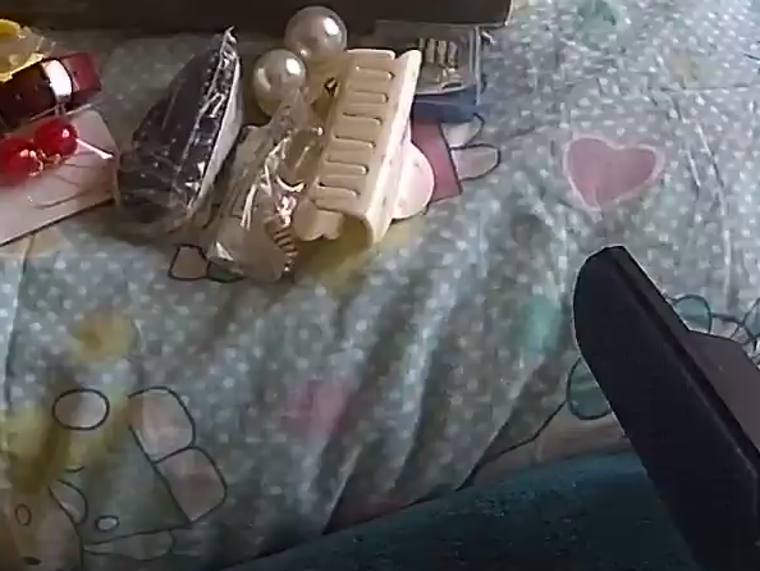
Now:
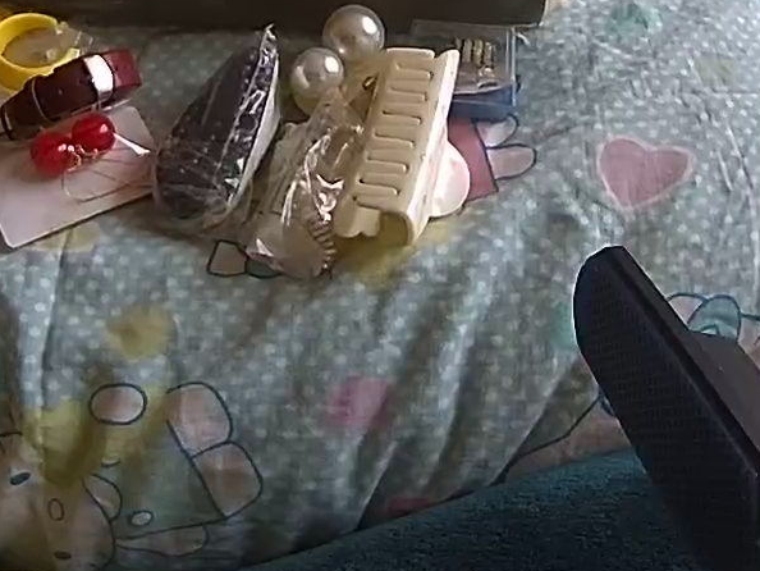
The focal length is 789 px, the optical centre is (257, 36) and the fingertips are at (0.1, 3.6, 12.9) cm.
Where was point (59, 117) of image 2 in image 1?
[19, 122]
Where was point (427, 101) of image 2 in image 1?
[388, 102]
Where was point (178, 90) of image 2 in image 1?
[141, 94]
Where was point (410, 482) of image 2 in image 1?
[375, 486]
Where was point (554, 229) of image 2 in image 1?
[519, 230]
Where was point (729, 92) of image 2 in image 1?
[700, 89]
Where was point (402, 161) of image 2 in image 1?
[362, 163]
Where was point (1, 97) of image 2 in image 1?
out of view
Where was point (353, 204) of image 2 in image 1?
[313, 207]
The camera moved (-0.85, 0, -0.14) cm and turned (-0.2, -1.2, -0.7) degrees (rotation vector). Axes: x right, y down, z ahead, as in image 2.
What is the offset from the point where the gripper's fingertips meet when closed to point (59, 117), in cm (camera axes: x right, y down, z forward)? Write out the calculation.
Match in image 1: (19, 122)
Lens distortion: too large to triangulate
Estimated depth ≈ 25.6 cm
Right of the camera ≈ -6.6 cm
Down from the camera ≈ 2.7 cm
From the fingertips = (right, down, depth) - fingertips = (-6.6, 2.7, 25.6) - (0.1, 3.6, 12.9) = (-6.7, -0.9, 12.7) cm
Is that point where the fingertips would close? no
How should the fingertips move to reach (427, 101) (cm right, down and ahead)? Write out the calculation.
Match in image 1: (388, 102)
Lens distortion: too large to triangulate
Estimated depth ≈ 26.0 cm
Right of the camera = (x - centre x) × depth / focal length = (427 - 257) × 26.0 / 789 = 5.6 cm
Down from the camera = (y - centre y) × depth / focal length = (101 - 36) × 26.0 / 789 = 2.1 cm
From the fingertips = (right, down, depth) - fingertips = (5.6, 2.1, 26.0) - (0.1, 3.6, 12.9) = (5.5, -1.5, 13.1) cm
Is that point where the fingertips would close? no
